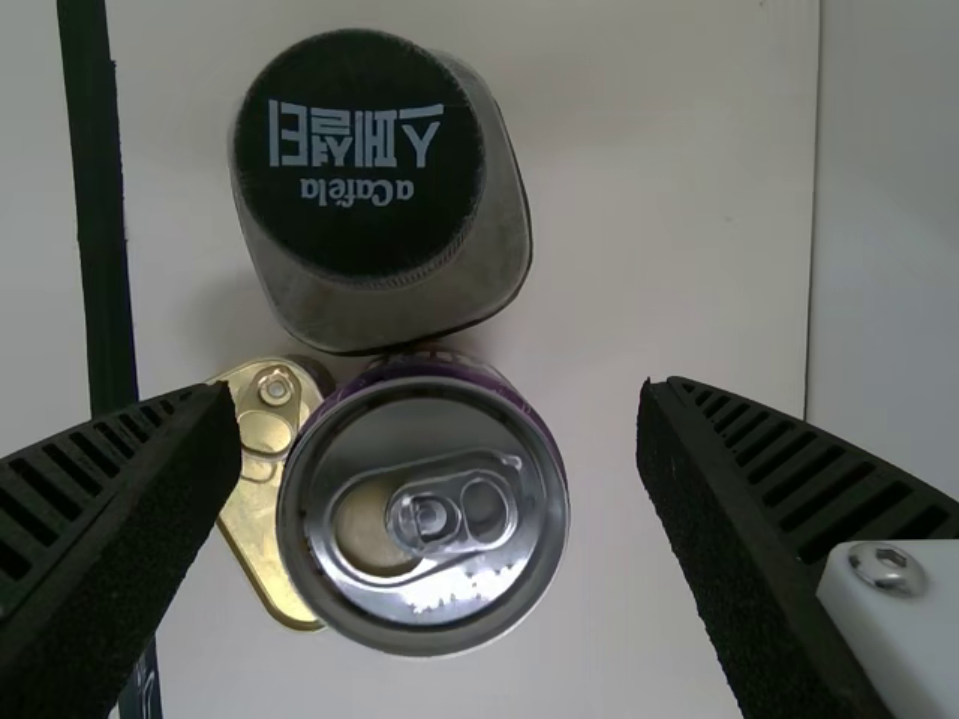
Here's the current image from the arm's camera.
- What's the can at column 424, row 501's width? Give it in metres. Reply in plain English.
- Close to 0.056m.
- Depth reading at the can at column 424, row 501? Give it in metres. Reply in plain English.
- The can at column 424, row 501 sits about 0.110m away.
